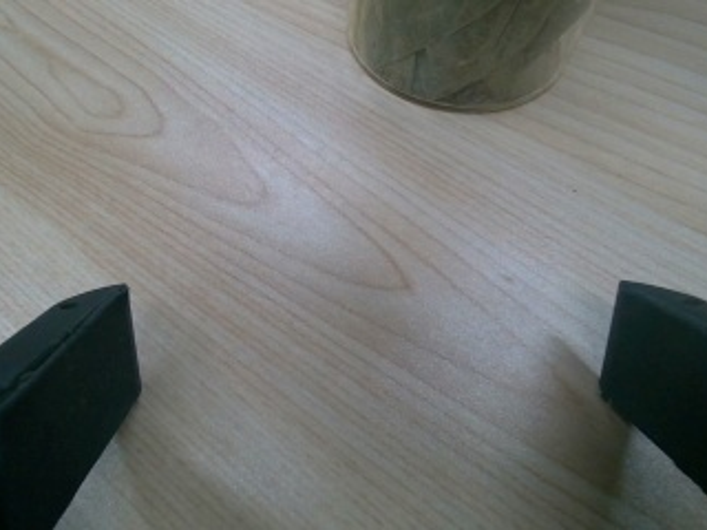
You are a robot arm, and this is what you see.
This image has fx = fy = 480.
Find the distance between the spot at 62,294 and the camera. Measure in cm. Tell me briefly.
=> Maybe 10.1 cm.
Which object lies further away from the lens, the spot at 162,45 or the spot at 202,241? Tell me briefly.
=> Farther: the spot at 162,45
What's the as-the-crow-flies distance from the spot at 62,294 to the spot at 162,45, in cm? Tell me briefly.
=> Estimated: 8.2 cm.
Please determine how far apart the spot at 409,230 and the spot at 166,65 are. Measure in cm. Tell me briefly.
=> Roughly 8.6 cm in a straight line.
